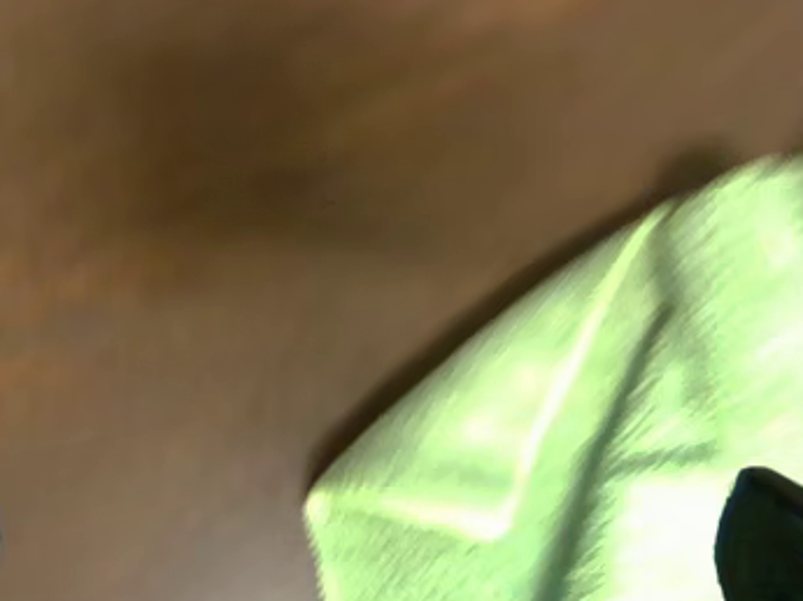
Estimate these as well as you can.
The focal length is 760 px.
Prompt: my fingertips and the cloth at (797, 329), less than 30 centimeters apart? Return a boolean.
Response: true

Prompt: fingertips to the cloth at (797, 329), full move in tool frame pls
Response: right 12.1 centimeters, down 3.9 centimeters and forward 10.0 centimeters

